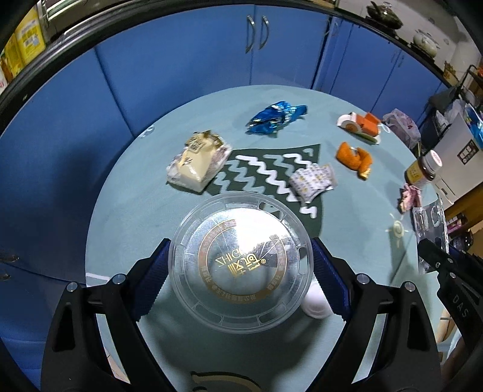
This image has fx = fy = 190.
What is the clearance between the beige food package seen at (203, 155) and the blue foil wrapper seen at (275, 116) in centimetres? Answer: Roughly 3.5 centimeters
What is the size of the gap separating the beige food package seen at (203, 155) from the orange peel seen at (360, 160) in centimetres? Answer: Roughly 13.8 centimeters
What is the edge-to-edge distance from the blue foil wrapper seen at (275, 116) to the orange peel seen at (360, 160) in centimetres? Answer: Roughly 7.0 centimeters
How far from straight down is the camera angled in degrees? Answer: Roughly 28°
